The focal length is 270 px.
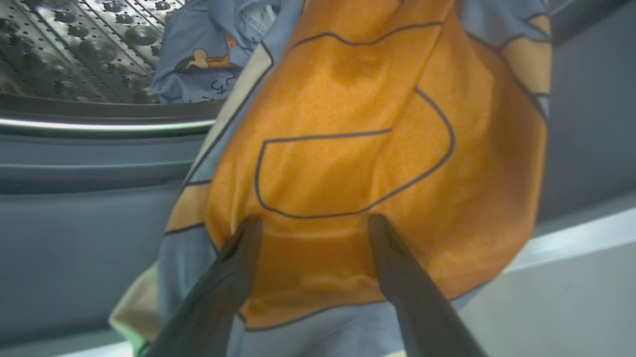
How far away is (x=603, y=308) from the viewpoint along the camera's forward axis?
0.38m

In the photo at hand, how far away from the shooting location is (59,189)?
10.1 cm

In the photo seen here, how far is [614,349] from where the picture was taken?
35.8 centimetres

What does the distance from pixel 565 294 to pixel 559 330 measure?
0.177 feet

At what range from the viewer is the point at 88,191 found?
105mm

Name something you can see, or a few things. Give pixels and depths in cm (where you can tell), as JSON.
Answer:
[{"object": "grey gasket", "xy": [70, 231], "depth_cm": 9.6}, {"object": "clothes", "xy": [356, 121]}, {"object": "steel drum", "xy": [53, 33]}]

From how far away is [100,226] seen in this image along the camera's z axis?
100 millimetres

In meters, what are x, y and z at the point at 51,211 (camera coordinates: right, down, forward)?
(-0.097, 0.012, 0.096)

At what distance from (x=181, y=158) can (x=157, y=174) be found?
0.01m

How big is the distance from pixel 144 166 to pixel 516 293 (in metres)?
0.48

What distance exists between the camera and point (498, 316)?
1.220ft

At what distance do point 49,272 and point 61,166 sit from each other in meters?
0.04

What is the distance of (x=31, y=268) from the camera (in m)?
0.09

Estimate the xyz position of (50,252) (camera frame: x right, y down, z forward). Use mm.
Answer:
(-92, 26, 90)

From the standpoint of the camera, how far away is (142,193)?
11.2 centimetres
